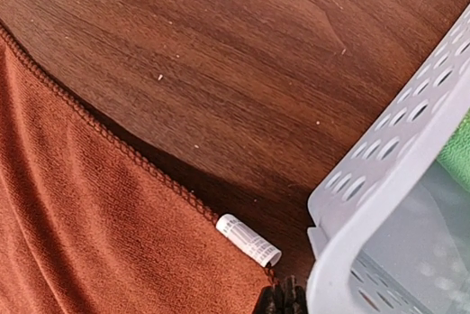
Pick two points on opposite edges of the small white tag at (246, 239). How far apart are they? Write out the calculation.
Actual size ≈ 3.1 cm
Endpoints: (219, 219), (276, 262)
Size in the image = √((276 − 219)² + (262 − 219)²) = 71 px
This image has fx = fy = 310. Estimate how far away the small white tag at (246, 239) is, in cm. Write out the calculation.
Distance = focal length × actual size ÷ size in the image = 310 × 3.1 ÷ 71 = 13.5 cm
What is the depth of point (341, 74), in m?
0.140
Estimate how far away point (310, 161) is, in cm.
13.8
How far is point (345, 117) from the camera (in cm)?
13.9
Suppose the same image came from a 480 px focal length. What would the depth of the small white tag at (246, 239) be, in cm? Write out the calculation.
Distance = focal length × actual size ÷ size in the image = 480 × 3.1 ÷ 71 = 21.0 cm
